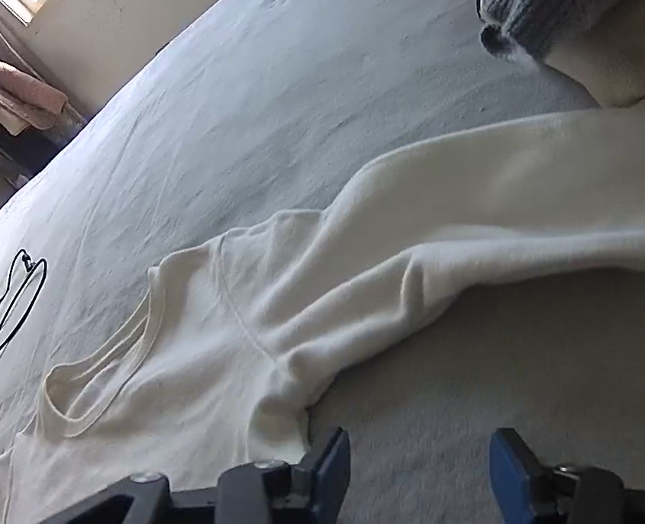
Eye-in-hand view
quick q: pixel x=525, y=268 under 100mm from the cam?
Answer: No.
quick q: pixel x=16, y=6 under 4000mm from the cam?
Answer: Yes.
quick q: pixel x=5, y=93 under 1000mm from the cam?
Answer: No.
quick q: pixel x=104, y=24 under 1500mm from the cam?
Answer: No.
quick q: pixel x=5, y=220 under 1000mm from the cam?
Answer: No.
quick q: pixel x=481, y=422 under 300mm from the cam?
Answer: Yes.
